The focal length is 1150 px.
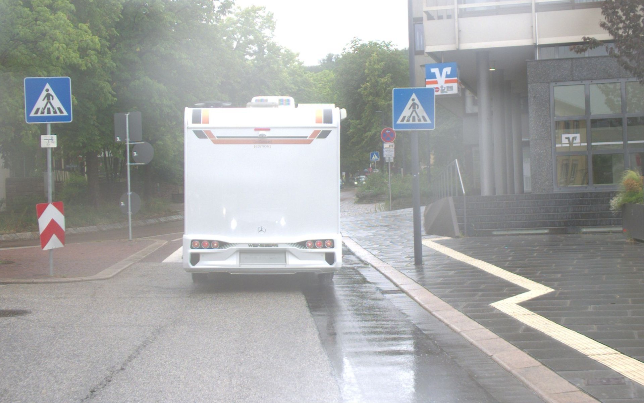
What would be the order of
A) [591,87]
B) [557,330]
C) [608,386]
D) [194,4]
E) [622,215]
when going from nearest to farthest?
[608,386] < [557,330] < [622,215] < [591,87] < [194,4]

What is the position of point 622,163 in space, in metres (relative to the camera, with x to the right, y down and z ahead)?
(8.56, -0.95, 32.56)

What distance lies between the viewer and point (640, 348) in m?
9.78

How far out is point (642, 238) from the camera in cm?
2287

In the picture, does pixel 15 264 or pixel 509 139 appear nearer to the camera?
pixel 15 264

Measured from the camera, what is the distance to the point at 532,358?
32.2 ft

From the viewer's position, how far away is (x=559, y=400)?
8.07 meters

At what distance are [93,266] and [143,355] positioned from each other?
423 inches

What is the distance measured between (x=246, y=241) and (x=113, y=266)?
6.05 meters

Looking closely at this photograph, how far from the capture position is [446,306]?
14036mm

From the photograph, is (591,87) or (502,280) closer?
(502,280)

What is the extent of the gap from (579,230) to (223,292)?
1231 centimetres

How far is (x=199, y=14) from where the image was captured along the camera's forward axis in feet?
140

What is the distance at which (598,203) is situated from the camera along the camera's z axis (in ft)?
89.4

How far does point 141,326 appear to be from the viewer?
41.2 ft

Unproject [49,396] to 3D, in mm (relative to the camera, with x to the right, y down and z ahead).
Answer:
(-1964, 1435, 8342)

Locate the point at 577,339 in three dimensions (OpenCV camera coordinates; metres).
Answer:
(2.39, 1.30, 10.64)

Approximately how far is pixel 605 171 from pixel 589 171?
322cm

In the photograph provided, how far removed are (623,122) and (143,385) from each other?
95.7 ft

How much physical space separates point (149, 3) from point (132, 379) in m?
32.9

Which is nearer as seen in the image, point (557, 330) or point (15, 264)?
point (557, 330)

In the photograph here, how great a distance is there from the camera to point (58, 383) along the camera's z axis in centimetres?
887

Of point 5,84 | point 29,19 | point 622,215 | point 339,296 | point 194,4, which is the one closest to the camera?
point 339,296
